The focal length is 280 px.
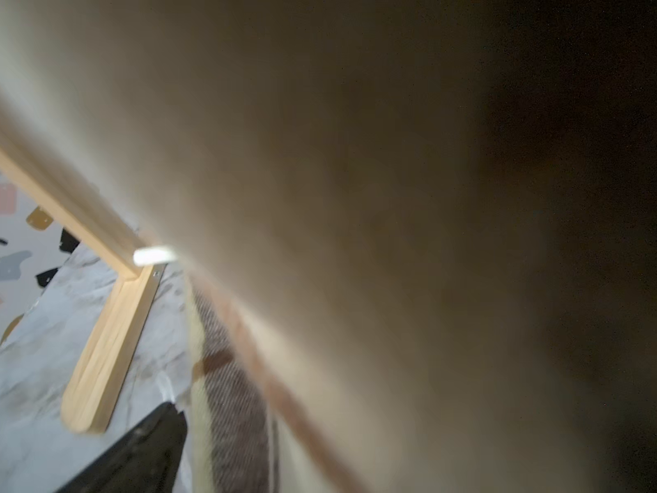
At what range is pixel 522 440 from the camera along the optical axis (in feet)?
0.276

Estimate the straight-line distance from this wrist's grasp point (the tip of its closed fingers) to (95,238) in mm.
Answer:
184

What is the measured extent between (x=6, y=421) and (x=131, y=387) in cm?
8.6

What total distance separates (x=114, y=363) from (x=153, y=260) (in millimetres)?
74

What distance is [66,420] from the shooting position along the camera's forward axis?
0.490 feet

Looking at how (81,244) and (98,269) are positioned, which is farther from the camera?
(81,244)

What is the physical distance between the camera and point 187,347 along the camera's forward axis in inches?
6.98

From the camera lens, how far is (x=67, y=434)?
0.512ft

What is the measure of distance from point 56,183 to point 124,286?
7.9cm

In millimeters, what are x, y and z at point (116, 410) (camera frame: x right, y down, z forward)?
(-130, 94, 160)

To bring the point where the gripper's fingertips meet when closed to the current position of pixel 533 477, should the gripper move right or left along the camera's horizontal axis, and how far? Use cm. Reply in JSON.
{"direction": "right", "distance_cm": 4.8}

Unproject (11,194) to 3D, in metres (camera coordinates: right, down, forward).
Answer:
(-0.311, -0.048, 0.260)

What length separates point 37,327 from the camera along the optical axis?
0.680 ft

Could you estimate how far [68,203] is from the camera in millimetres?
161

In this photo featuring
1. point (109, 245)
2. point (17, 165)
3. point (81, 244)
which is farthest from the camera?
point (81, 244)

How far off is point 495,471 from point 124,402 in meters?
0.196

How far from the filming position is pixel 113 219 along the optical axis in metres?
0.188

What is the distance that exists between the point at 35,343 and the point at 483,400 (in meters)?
0.295

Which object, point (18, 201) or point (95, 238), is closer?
point (95, 238)

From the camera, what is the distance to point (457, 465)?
8.7cm

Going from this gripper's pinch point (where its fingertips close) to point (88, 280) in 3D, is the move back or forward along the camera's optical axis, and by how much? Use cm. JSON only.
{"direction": "forward", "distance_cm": 13.6}

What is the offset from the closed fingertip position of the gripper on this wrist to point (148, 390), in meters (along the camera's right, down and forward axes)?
(-0.109, 0.030, 0.071)

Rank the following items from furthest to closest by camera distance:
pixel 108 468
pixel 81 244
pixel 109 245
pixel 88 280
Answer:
1. pixel 81 244
2. pixel 88 280
3. pixel 109 245
4. pixel 108 468

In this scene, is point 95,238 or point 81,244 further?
point 81,244

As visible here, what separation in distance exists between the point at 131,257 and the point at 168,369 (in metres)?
0.086

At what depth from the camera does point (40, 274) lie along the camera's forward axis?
27.5 cm

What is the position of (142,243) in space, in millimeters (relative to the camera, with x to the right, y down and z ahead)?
(-148, -2, 214)
